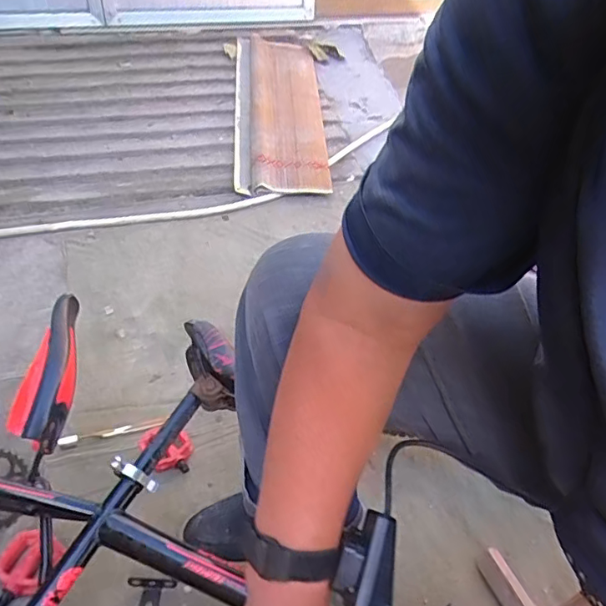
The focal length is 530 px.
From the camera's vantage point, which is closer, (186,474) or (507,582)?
(507,582)

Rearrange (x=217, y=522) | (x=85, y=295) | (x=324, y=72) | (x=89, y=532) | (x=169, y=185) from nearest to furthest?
(x=89, y=532) → (x=217, y=522) → (x=85, y=295) → (x=169, y=185) → (x=324, y=72)

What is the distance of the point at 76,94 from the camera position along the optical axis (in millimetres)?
1591

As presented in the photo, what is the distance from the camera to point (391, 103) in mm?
1781

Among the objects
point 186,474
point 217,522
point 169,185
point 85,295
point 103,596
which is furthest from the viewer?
point 169,185

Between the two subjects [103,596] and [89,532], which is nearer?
[89,532]

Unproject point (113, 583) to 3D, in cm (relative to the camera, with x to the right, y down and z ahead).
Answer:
(-24.6, 36.4, 68.8)

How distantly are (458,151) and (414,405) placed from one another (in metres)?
0.256

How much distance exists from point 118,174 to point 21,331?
609 mm

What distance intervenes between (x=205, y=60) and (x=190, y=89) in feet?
0.358

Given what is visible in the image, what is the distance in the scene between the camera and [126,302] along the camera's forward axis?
1185 mm

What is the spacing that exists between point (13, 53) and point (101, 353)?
1.191 m

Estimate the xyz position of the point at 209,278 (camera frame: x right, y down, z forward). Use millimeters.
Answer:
(-222, -59, 1265)

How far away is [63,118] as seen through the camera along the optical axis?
159.0 cm

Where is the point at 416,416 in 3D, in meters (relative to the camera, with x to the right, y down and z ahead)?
(0.097, 0.098, 0.455)

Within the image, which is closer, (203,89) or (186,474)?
(186,474)

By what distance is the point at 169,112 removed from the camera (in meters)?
1.561

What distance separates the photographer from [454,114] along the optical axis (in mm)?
246

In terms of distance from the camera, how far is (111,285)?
1.247 metres

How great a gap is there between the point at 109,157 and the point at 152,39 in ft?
1.283

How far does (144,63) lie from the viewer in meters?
1.550

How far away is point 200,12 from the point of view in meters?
1.607
